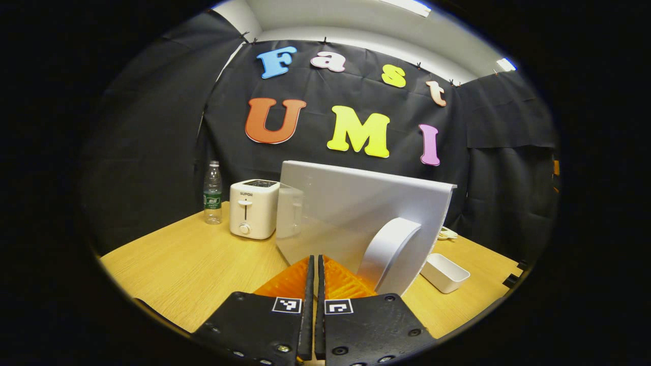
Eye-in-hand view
What is the depth value of the handle at (389, 254)?
1: 7.1 inches
2: 3.9 inches
2
The spot at pixel (223, 266) is how far from the camera?
1: 9.4 inches
2: 41.3 inches
3: 19.7 inches
4: 4.5 inches
1
What's the camera's distance to the spot at pixel (194, 191)?
1: 14.4 inches
2: 25.8 inches
2
The spot at pixel (347, 306) or the spot at pixel (219, 215): which one is nearer the camera?
1: the spot at pixel (219, 215)
2: the spot at pixel (347, 306)
2
What is the distance between the camera and the spot at pixel (337, 190)?
1: 15.2 inches
2: 3.2 inches
3: 33.2 inches
4: 7.0 inches
4
Please tell me the depth of the spot at pixel (300, 86) as seen from the camera.
1: 15.3 inches
2: 4.1 inches
3: 7.9 inches
4: 29.5 inches
4
How far is the spot at pixel (358, 177) from me, looking through this camera?
1: 12.4 inches
2: 6.2 inches
2
How far do you reckon the spot at pixel (223, 266) is from the spot at pixel (337, 190)?
1: 5.3 inches
2: 11.2 inches
3: 2.5 inches
2
